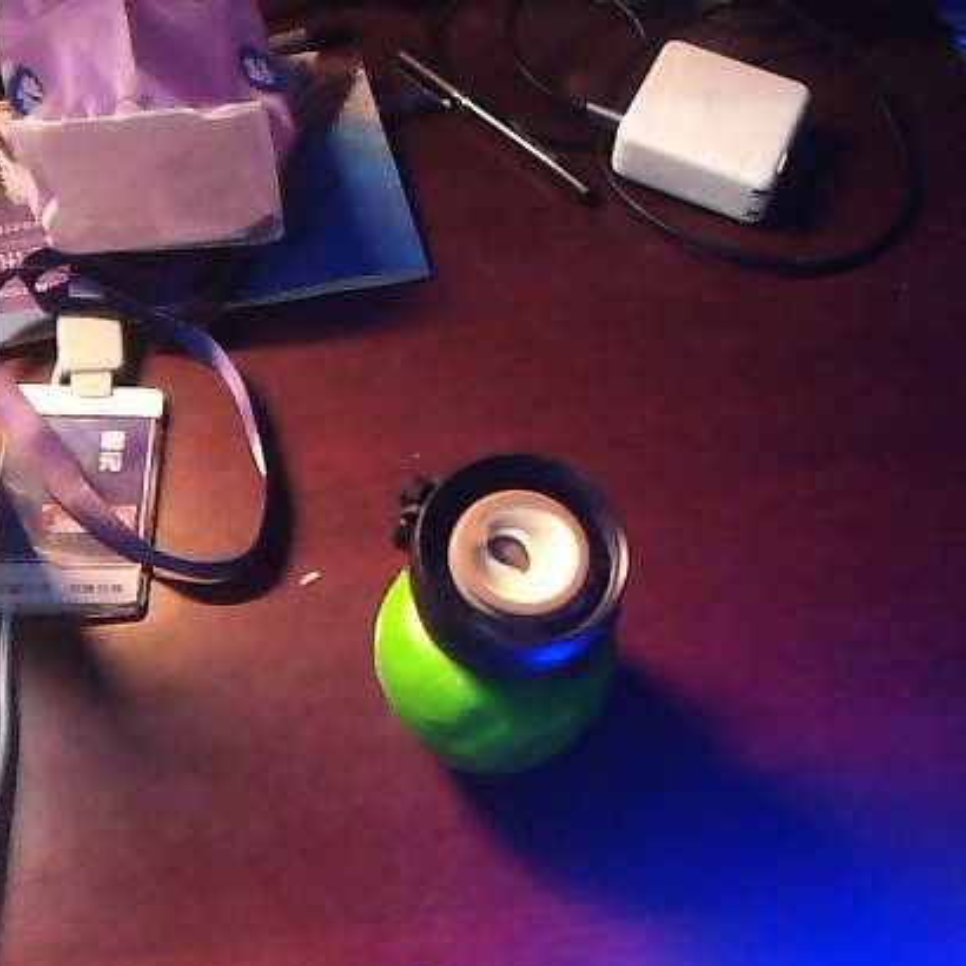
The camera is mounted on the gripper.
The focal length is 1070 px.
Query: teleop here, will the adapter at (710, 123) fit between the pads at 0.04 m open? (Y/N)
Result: N
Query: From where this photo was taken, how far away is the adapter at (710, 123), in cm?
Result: I'd estimate 52 cm.
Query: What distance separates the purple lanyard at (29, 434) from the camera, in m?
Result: That's 0.43 m.
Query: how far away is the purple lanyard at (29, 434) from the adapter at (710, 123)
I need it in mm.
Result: Straight line: 343 mm.
